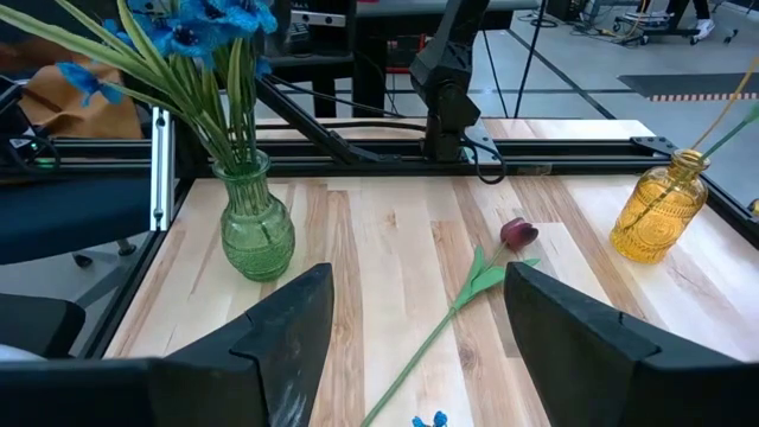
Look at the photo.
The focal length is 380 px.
Question: If the yellow vase at <668, 199> were slid straight toward the green stem at <452, 312>, would it move left or right across the image?
Answer: left

Question: A caption banner slides in from one edge of the photo. From which edge, bottom or top, must it come to cover the green stem at <452, 312> before the yellow vase at <668, 199>?
Answer: bottom

Question: After a left-right flip of the picture, where would the green stem at <452, 312> sit relative to the yellow vase at <668, 199>: right or left?
Answer: right

